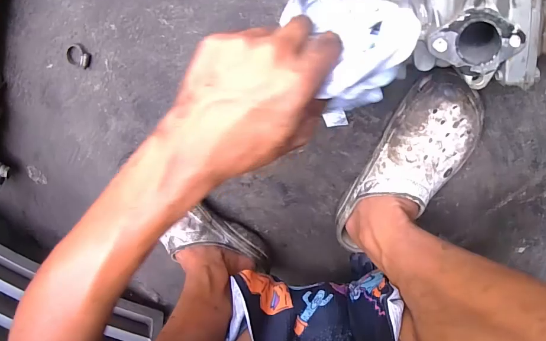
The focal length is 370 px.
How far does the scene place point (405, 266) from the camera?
33.4 cm

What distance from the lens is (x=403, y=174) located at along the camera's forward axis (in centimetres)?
38.9

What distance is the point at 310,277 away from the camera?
2.132ft

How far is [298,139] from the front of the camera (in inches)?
9.55

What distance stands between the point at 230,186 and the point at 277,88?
1.104 feet

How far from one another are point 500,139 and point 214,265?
16.78 inches

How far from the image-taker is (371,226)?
40.1 cm

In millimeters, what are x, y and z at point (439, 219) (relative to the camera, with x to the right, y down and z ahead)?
(261, 77, 527)

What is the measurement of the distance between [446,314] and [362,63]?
0.644 ft

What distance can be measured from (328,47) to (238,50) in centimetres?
5.9

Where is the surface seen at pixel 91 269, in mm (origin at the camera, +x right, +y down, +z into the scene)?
(-125, 60, 214)

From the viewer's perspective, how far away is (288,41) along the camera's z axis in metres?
0.209

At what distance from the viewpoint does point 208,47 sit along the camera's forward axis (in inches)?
8.44

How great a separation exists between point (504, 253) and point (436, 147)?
35.0 cm

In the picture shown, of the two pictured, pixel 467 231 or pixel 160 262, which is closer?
pixel 467 231

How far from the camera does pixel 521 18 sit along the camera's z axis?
226 millimetres

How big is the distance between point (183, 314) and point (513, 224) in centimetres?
54.0

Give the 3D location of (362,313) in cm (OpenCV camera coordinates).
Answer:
(9.4, 15.8, 37.0)

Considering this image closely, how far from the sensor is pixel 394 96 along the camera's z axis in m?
0.414
